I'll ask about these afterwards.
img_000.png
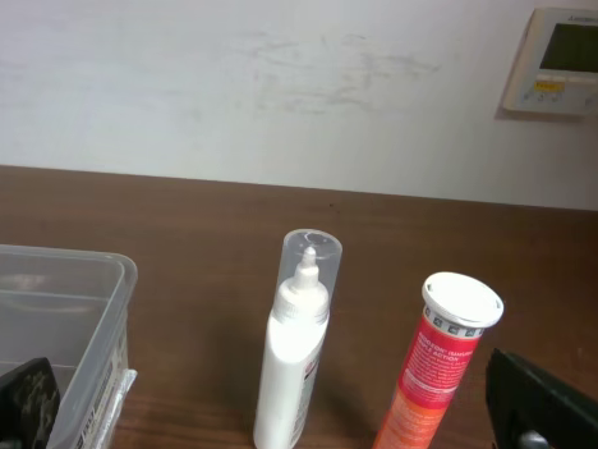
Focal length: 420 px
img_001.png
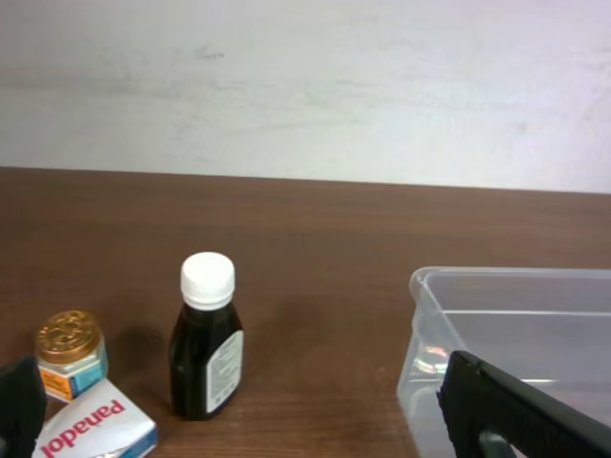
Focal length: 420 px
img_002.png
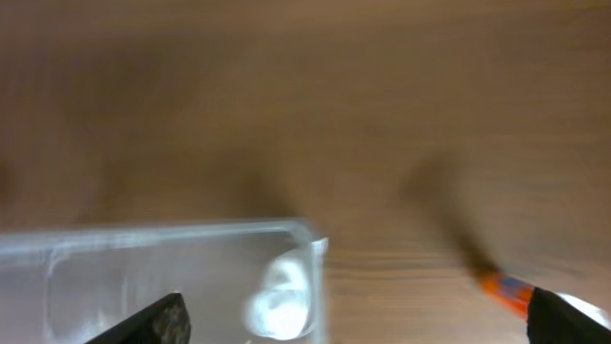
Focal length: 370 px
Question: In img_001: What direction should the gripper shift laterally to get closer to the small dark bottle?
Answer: Left.

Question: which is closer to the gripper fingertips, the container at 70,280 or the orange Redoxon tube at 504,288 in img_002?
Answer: The orange Redoxon tube.

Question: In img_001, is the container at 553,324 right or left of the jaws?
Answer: Right.

